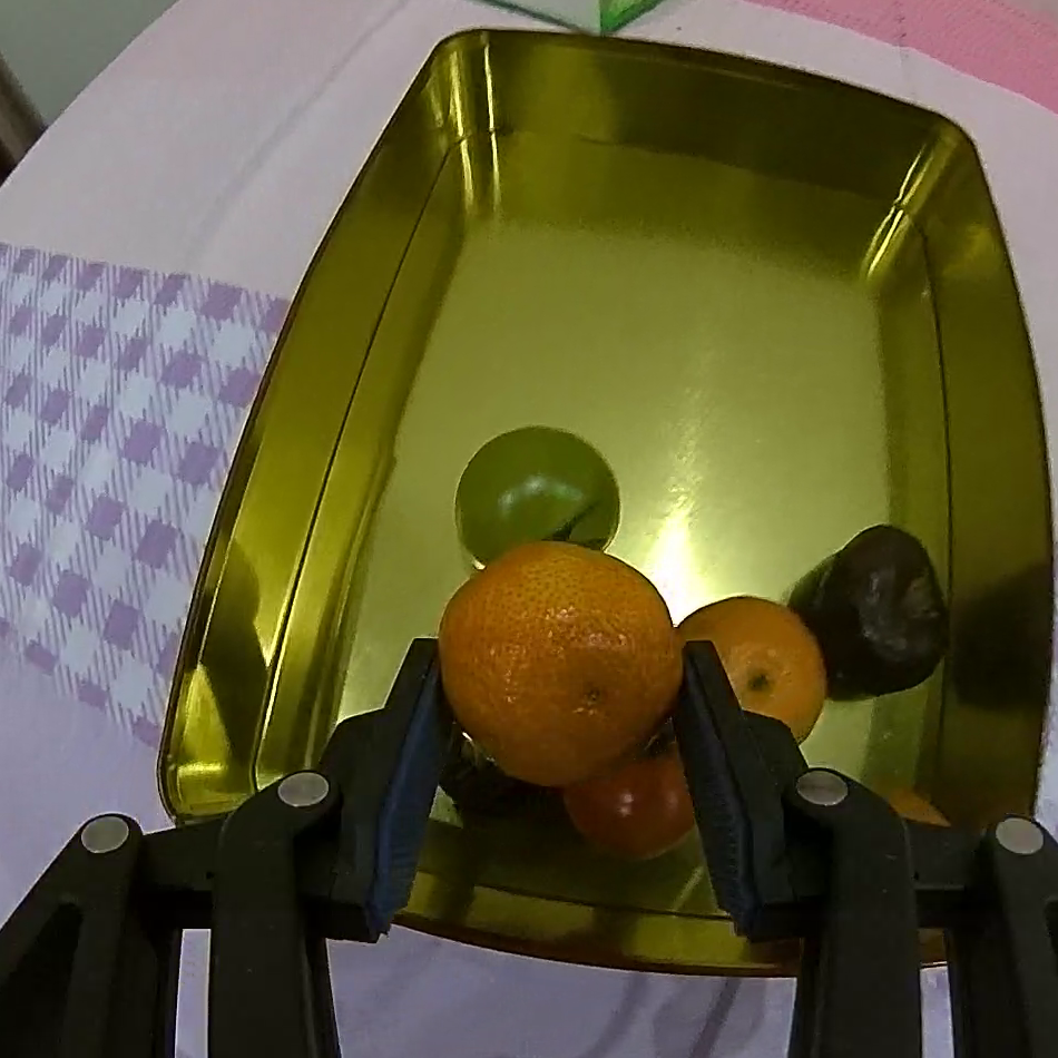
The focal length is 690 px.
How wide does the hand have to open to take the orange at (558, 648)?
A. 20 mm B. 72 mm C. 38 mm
C

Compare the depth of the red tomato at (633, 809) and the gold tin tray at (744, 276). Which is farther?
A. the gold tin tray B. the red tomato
A

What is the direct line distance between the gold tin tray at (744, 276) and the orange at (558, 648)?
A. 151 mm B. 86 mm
A

